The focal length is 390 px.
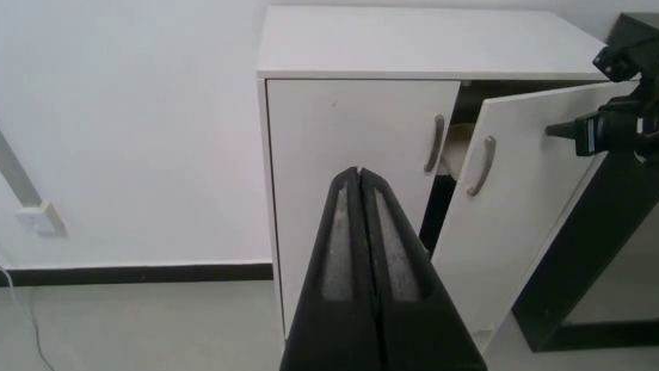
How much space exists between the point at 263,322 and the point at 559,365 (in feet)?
2.607

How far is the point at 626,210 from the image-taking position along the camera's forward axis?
72.5cm

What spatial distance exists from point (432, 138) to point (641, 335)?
988 mm

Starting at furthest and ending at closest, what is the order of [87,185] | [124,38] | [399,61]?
[87,185] > [124,38] > [399,61]

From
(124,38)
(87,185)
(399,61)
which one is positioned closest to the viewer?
(399,61)

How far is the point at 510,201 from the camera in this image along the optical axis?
0.623 m

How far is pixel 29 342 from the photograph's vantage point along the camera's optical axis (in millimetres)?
1006

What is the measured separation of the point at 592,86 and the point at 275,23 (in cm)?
44.2

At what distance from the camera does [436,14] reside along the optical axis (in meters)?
0.674

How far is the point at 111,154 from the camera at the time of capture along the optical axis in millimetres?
858

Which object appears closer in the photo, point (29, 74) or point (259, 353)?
point (29, 74)

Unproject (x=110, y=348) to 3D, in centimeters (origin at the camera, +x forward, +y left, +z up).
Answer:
(100.0, 56.3, -42.1)

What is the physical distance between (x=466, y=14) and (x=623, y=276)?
24.84 inches

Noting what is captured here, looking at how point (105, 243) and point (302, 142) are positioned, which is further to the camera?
point (105, 243)

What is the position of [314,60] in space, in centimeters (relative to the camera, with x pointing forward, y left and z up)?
(48.6, 1.8, 15.2)

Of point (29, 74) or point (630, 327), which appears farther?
point (630, 327)

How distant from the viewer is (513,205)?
63.1 cm

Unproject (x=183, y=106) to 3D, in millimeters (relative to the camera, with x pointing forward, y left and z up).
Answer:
(798, 293, 158)

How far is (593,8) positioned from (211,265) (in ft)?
3.456

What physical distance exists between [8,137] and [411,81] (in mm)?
829

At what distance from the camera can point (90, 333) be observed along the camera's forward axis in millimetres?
1026

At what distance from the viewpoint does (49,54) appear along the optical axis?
717 millimetres

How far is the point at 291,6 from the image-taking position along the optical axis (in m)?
0.688
